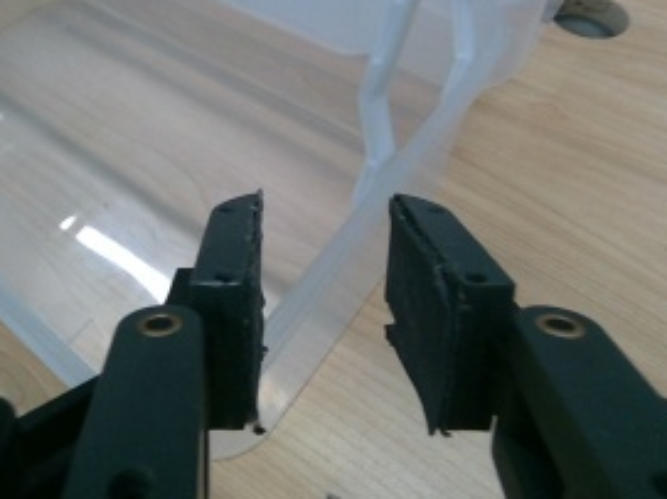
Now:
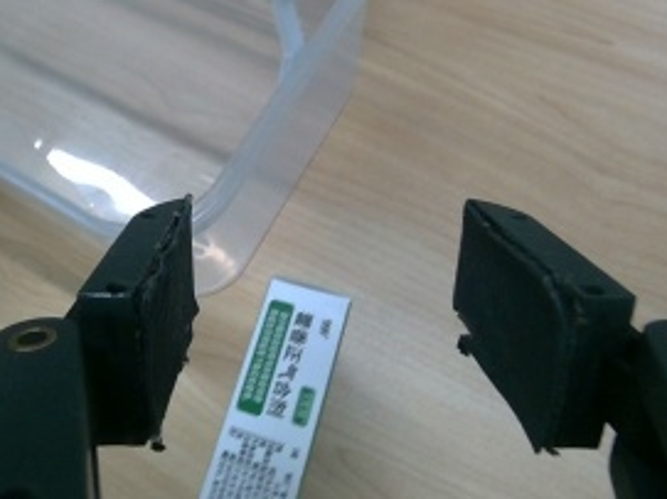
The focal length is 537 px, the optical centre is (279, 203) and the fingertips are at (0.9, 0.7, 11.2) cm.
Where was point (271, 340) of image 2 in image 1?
out of view
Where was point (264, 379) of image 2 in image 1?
out of view
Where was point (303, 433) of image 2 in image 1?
out of view
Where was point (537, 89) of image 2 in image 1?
[662, 238]
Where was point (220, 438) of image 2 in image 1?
out of view
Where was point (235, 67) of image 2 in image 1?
[290, 169]
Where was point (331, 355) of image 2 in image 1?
out of view
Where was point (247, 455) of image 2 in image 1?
out of view
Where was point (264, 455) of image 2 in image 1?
out of view
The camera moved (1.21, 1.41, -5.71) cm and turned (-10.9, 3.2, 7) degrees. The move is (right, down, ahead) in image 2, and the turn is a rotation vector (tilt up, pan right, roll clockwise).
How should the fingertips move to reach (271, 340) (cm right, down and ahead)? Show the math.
Match in image 1: out of view, so can't triangulate
Depth ≈ 17.0 cm
Right of the camera = (x - centre x) · depth / focal length = (271 - 279) · 17.0 / 537 = -0.3 cm
Down from the camera = (y - centre y) · depth / focal length = (340 - 203) · 17.0 / 537 = 4.3 cm
From the fingertips = (right, down, depth) - fingertips = (-0.3, 4.3, 17.0) - (0.9, 0.7, 11.2) = (-1.2, 3.6, 5.8) cm
Would closing now pinch that exact spot? no
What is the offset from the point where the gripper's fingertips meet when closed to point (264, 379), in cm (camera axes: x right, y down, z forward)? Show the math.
Match in image 1: out of view, so can't triangulate
Depth ≈ 16.5 cm
Right of the camera = (x - centre x) · depth / focal length = (264 - 279) · 16.5 / 537 = -0.5 cm
Down from the camera = (y - centre y) · depth / focal length = (379 - 203) · 16.5 / 537 = 5.4 cm
From the fingertips = (right, down, depth) - fingertips = (-0.5, 5.4, 16.5) - (0.9, 0.7, 11.2) = (-1.4, 4.7, 5.3) cm
Would closing now pinch that exact spot? no
